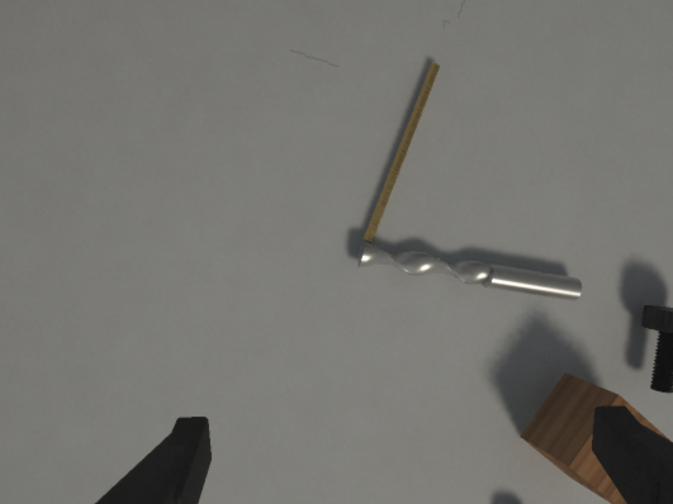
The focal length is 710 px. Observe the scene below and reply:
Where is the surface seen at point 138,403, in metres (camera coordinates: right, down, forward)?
(-0.073, 0.056, 0.259)

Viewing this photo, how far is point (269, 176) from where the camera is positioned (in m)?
0.266

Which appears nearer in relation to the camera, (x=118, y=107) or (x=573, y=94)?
(x=118, y=107)

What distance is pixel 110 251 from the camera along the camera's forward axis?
0.251 meters

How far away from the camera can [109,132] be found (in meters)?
0.247

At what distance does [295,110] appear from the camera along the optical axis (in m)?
0.267

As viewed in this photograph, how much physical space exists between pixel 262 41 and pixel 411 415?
0.160m

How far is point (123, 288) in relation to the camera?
9.97 inches

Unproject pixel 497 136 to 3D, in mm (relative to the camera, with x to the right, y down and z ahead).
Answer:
(66, -48, 294)

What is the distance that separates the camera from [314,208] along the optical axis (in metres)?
0.273

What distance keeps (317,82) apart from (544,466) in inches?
7.64

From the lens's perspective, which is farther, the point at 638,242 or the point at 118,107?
the point at 638,242

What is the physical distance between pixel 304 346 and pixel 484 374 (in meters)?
0.081

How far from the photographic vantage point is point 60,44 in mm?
240

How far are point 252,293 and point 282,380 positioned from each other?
1.44 inches

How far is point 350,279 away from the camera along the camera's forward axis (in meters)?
0.280
